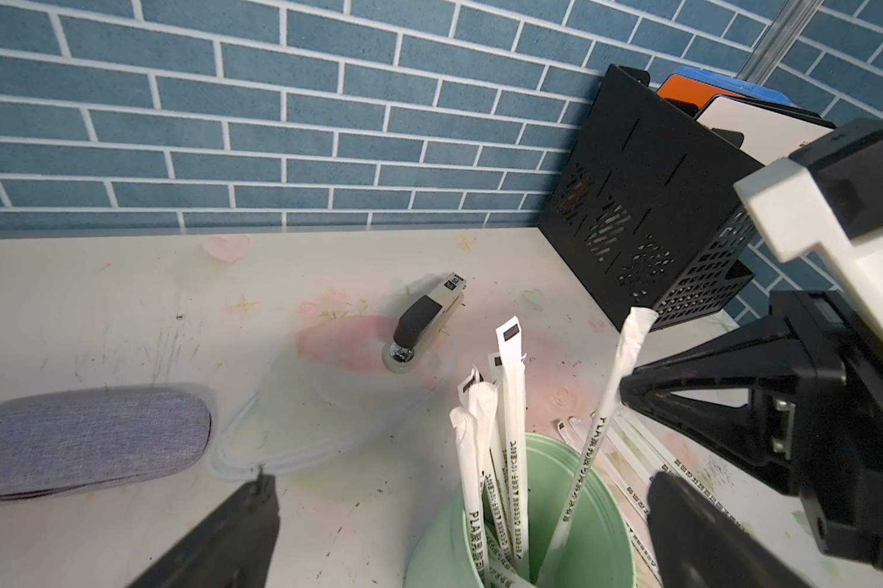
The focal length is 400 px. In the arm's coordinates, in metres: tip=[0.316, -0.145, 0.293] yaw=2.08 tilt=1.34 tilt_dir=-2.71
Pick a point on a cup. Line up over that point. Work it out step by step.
Cup: pixel (587, 523)
Where the gripper would land: below the image
Offset right in the image: about 0.119 m
Offset up in the image: about 0.043 m
Image right, in the arm's axes = (cos(yaw), sin(yaw)) = (cos(2.08), sin(2.08)) = (-0.487, 0.873)
Image up, in the arm's axes = (-sin(yaw), cos(yaw)) = (-0.873, -0.487)
Move = offset right * image right + offset up * image up = 0.119 * (-0.487, 0.873) + 0.043 * (-0.873, -0.487) = (-0.095, 0.083) m
Target = tip + move = (0.316, -0.145) + (-0.095, 0.083) = (0.221, -0.062) m
Distance to move = sqrt((-0.095)^2 + 0.083^2) = 0.126 m
Already lined up (within 0.02 m)? 0.126 >= 0.02, so no
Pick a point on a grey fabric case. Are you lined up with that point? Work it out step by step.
Grey fabric case: pixel (61, 442)
Where the gripper would land: below the image
Offset right in the image: about -0.226 m
Offset up in the image: about 0.101 m
Image right, in the arm's axes = (cos(yaw), sin(yaw)) = (cos(2.08), sin(2.08)) = (-0.487, 0.873)
Image up, in the arm's axes = (-sin(yaw), cos(yaw)) = (-0.873, -0.487)
Move = offset right * image right + offset up * image up = -0.226 * (-0.487, 0.873) + 0.101 * (-0.873, -0.487) = (0.022, -0.246) m
Target = tip + move = (0.316, -0.145) + (0.022, -0.246) = (0.338, -0.391) m
Distance to move = sqrt(0.022^2 + (-0.246)^2) = 0.247 m
Lined up (within 0.02 m)? 0.247 >= 0.02, so no
